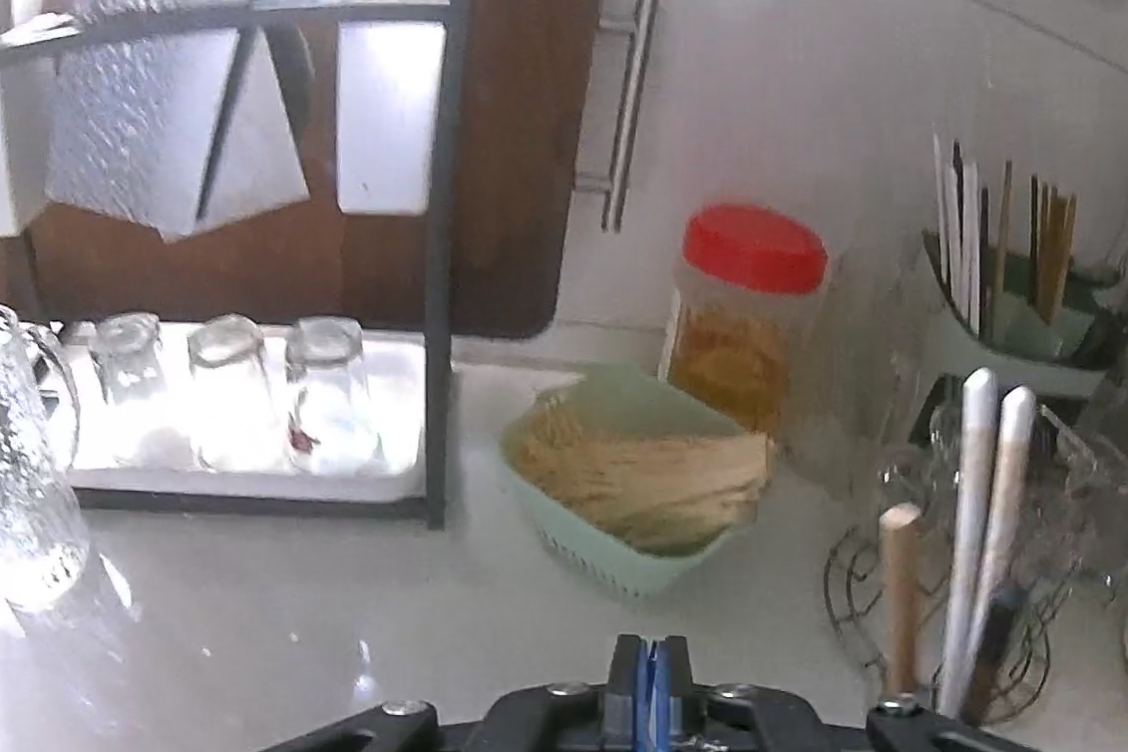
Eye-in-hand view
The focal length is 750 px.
the red-lidded jar at (750, 269) depth from viewpoint:
44.0 cm
true width of the red-lidded jar at (750, 269):
8.8 cm
real length of the red-lidded jar at (750, 269):
14.0 cm
